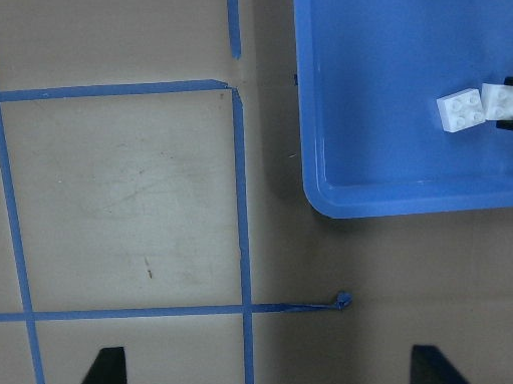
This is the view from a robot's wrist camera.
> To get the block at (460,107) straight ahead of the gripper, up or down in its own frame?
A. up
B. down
A. up
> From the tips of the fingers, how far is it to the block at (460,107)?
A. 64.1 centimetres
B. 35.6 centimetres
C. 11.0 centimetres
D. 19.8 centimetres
B. 35.6 centimetres
